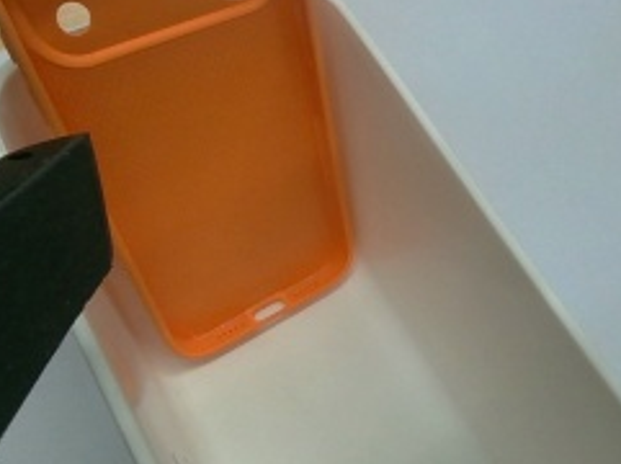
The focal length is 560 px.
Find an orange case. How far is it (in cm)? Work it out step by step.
Location: (186, 78)
Opposite edges: (55, 127), (324, 82)
Size in pixels = sqrt((324 - 55)^2 + (127 - 82)^2) = 273 px
Real size: about 7.4 cm
Depth = focal length * real size / size in pixels = 560 * 7.4 / 273 = 15.2 cm
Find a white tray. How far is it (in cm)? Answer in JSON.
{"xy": [421, 398], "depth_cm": 20.5}
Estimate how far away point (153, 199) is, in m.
0.16
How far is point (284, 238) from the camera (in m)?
0.20
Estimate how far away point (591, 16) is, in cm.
31.1
